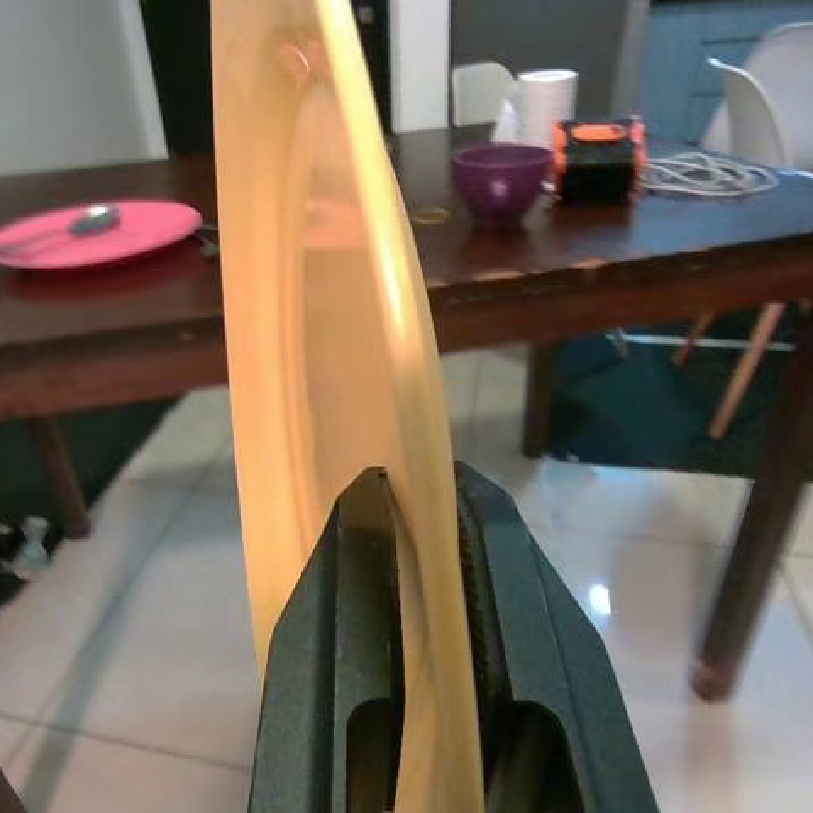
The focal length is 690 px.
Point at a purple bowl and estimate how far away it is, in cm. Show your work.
Location: (498, 193)
Endpoints: (456, 187), (541, 187)
Size in the image = 541 - 456 = 85 px
Actual size ≈ 7.5 cm
Depth = focal length · actual size / size in the image = 690 · 7.5 / 85 = 60.9 cm
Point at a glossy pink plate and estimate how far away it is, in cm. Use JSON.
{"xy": [33, 244], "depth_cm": 63.7}
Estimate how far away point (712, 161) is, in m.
0.73
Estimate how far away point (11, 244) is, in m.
0.64
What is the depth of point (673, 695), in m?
0.93
